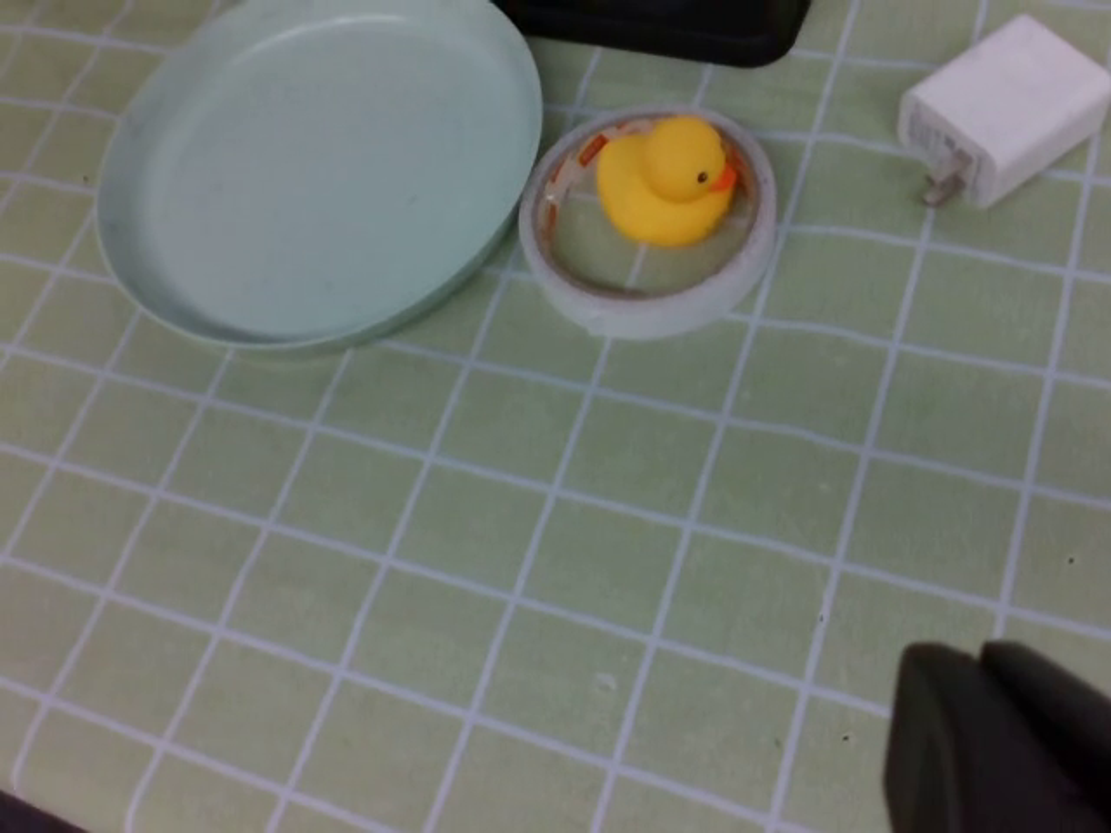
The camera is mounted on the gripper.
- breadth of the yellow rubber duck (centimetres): 4.5
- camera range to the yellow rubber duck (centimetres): 33.5
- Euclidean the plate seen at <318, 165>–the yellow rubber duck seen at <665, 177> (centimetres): 14.8
